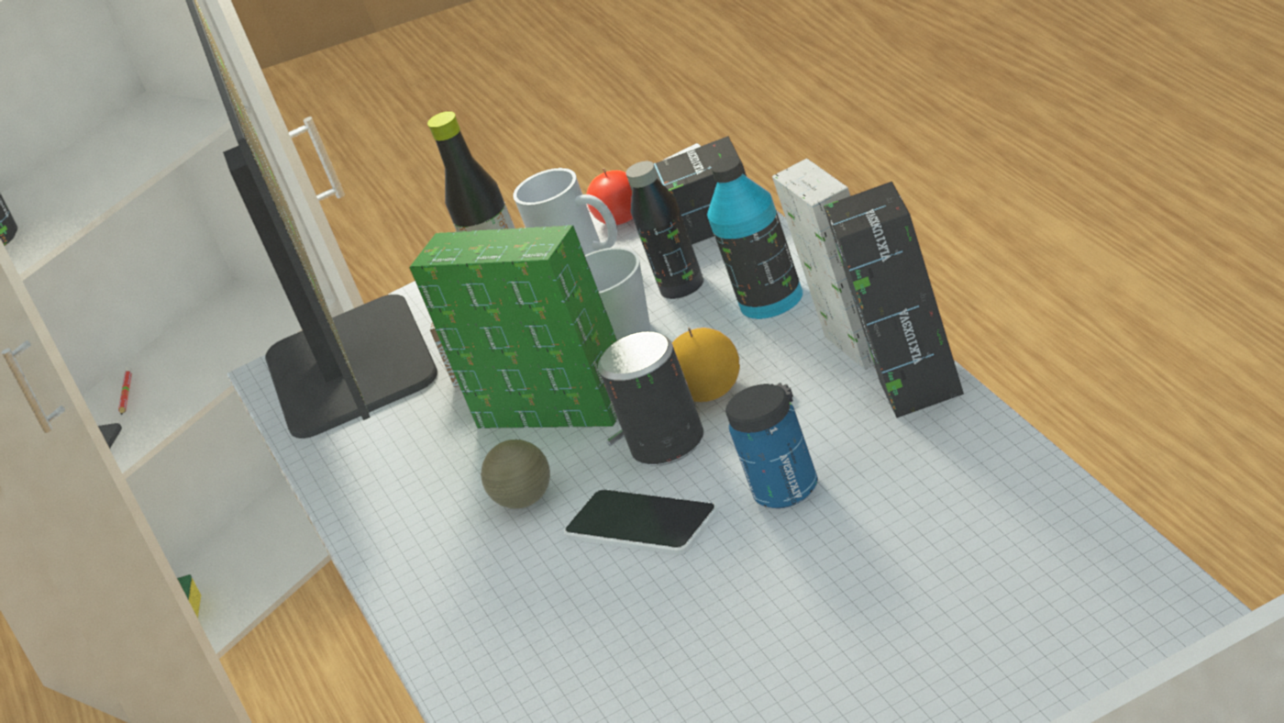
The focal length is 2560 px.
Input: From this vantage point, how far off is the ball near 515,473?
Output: 7.9ft.
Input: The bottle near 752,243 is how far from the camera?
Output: 8.4ft.
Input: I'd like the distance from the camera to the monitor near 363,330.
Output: 9.3ft.
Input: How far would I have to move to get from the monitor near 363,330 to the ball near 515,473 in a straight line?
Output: 1.6ft.
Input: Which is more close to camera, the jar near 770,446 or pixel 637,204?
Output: The jar near 770,446.
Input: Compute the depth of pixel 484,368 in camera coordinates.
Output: 8.4ft.
